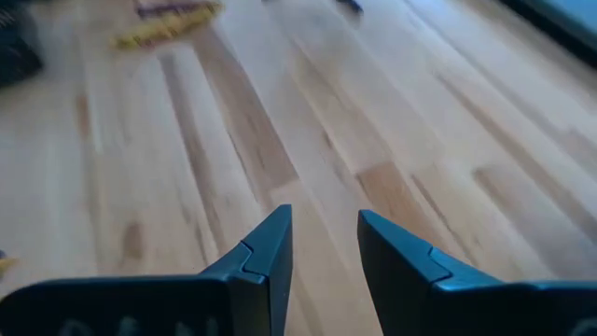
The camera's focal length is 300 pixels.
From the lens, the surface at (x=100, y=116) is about 328 mm away.
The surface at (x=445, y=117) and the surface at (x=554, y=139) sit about 96 mm from each other.
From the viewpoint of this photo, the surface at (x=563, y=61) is 316 mm away.
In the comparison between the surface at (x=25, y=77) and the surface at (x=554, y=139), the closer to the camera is the surface at (x=554, y=139).
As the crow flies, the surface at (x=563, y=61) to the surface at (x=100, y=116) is 501 mm.
